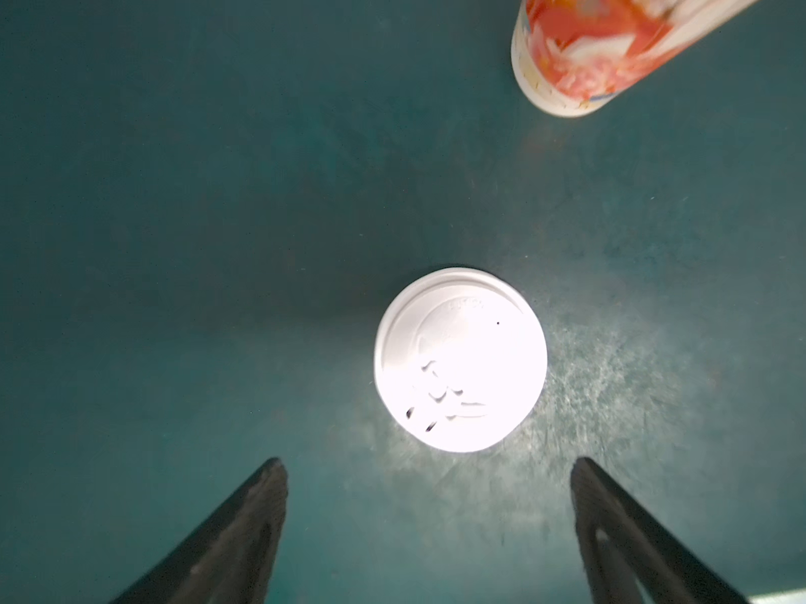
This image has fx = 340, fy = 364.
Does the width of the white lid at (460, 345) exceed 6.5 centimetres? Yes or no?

Yes

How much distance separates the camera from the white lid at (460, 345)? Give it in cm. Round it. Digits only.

17

